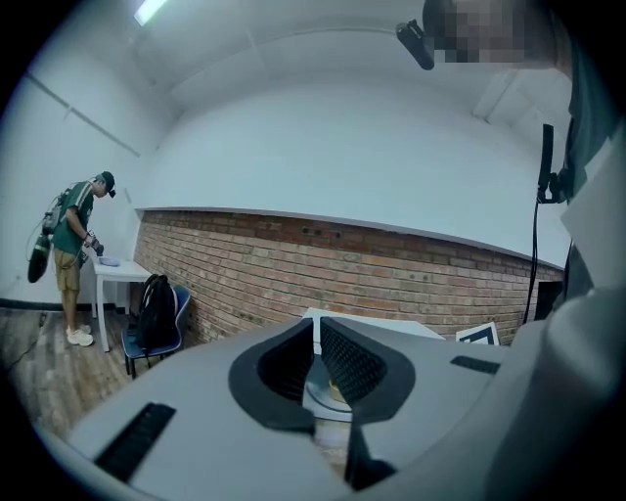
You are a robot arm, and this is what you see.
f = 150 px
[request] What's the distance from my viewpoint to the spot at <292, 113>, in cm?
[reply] roughly 90.0 cm
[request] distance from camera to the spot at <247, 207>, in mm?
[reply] roughly 806 mm
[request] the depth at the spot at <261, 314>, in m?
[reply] roughly 0.825 m
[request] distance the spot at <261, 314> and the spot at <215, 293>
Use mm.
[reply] roughly 387 mm
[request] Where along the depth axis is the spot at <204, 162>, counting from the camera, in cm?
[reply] roughly 95.4 cm
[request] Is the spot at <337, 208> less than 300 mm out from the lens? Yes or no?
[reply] no
